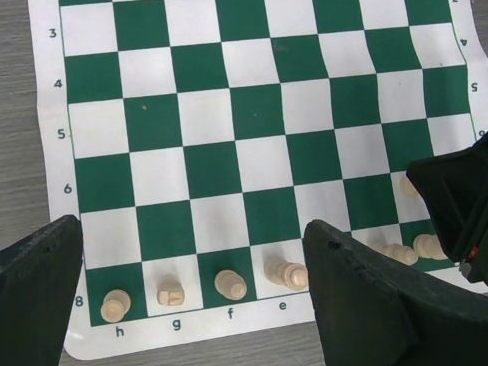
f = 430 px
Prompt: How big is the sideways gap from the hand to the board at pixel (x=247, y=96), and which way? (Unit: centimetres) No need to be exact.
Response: Right: 4 centimetres

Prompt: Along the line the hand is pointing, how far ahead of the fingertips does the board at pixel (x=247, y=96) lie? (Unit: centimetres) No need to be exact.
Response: ~16 centimetres

